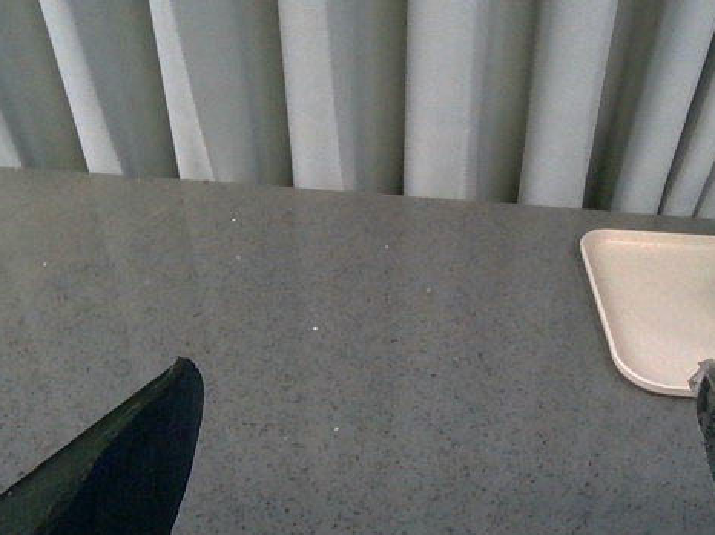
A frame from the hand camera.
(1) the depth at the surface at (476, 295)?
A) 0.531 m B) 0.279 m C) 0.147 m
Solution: A
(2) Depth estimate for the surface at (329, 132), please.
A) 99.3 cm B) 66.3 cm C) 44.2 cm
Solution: B
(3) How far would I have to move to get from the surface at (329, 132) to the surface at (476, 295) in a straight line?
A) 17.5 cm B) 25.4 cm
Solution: B
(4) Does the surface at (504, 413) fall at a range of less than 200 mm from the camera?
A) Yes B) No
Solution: B
